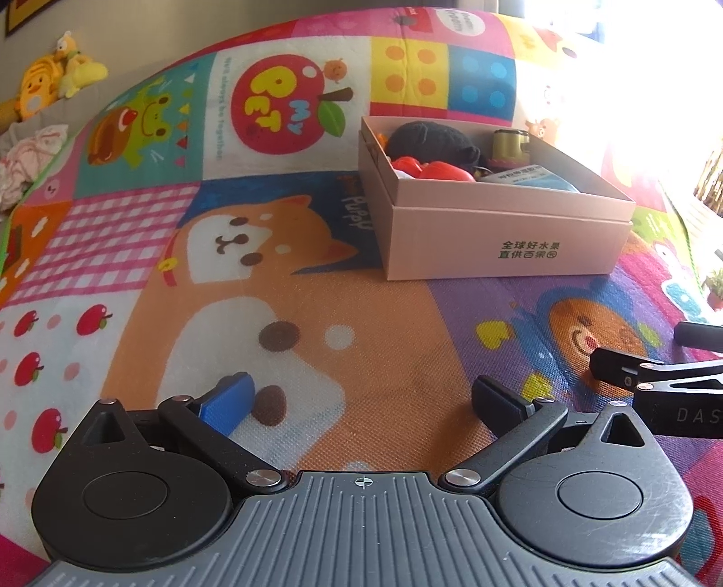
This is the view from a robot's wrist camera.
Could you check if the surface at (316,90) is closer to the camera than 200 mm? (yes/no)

No

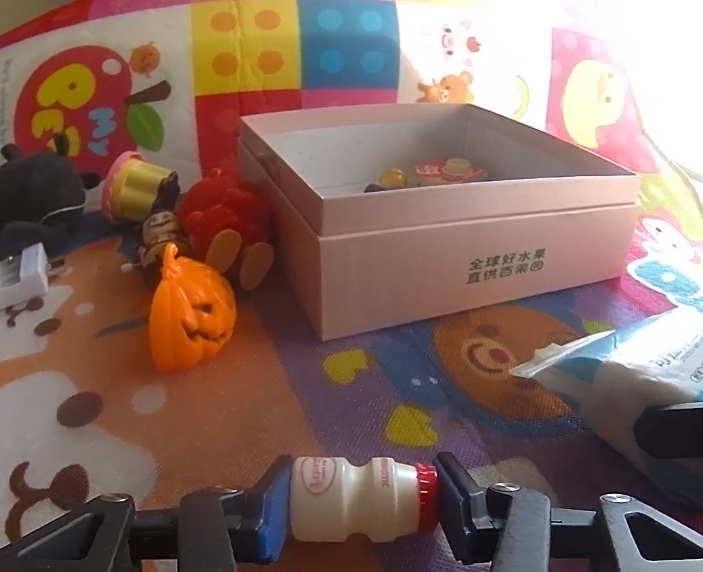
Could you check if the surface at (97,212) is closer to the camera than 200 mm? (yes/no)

No

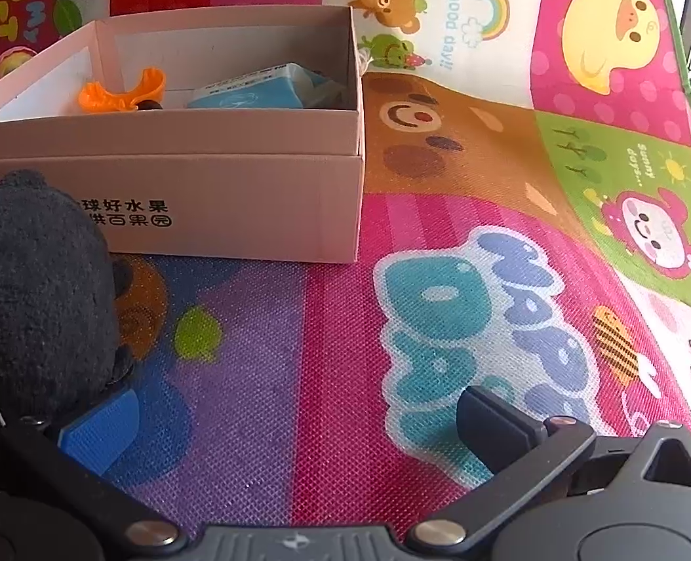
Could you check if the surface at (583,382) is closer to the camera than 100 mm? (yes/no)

No

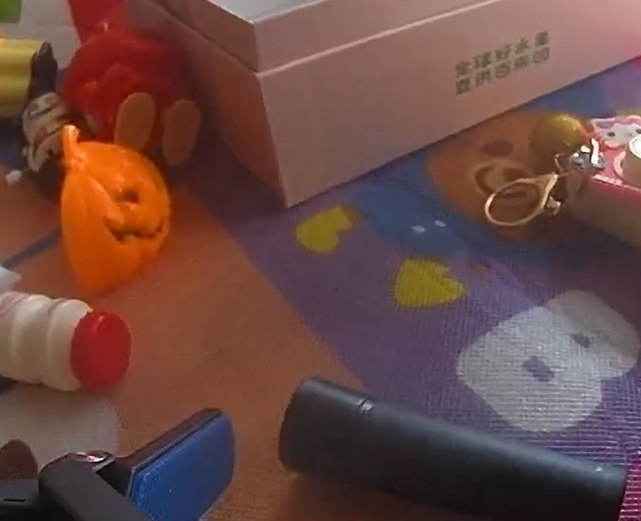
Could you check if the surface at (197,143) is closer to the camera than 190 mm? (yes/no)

No

